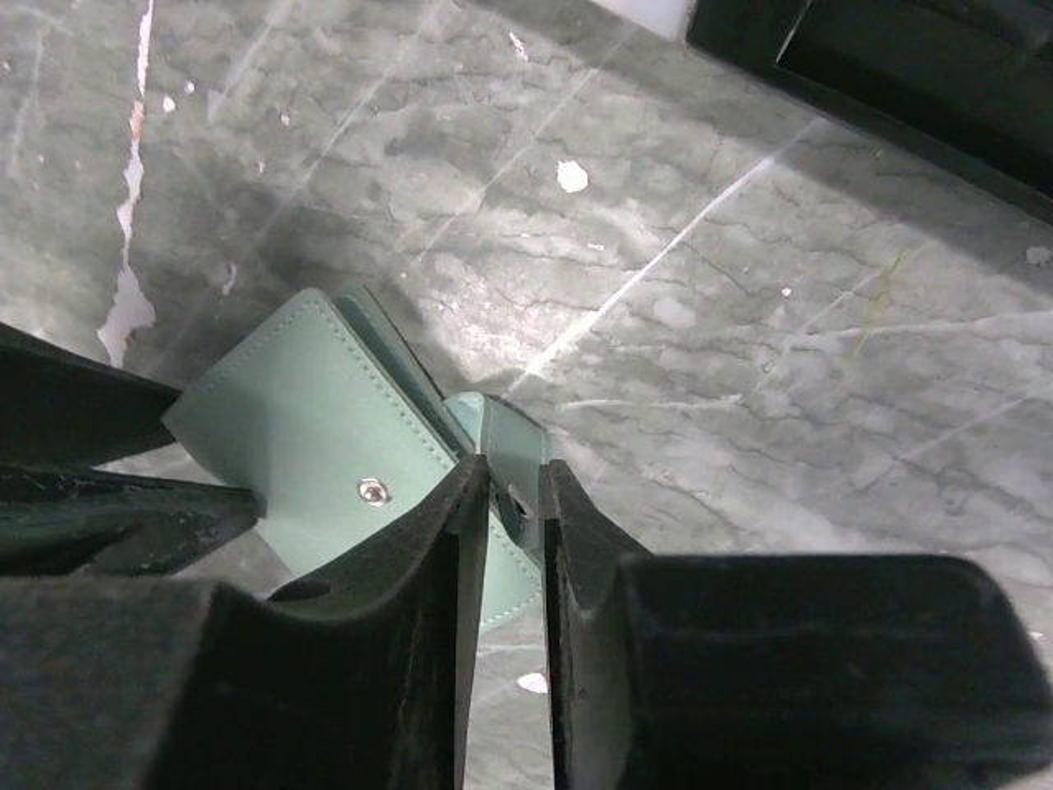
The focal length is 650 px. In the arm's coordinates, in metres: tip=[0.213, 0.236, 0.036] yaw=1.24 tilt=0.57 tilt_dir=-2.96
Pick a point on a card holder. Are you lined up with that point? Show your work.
Card holder: at (323, 418)
Going straight down, the gripper lands at: (557, 416)
Offset right in the picture: about -0.059 m
Offset up in the picture: about 0.000 m
Picture right, in the arm's axes = (cos(yaw), sin(yaw)) = (cos(1.24), sin(1.24)) = (0.325, 0.946)
Picture up, in the arm's axes = (-sin(yaw), cos(yaw)) = (-0.946, 0.325)
Move = offset right * picture right + offset up * picture up = -0.059 * (0.325, 0.946) + 0.000 * (-0.946, 0.325) = (-0.019, -0.056) m
Goal = tip + move = (0.213, 0.236) + (-0.019, -0.056) = (0.194, 0.180) m
Length of the move = sqrt((-0.019)^2 + (-0.056)^2) = 0.059 m
Lined up (within 0.02 m)? 0.059 >= 0.02, so no
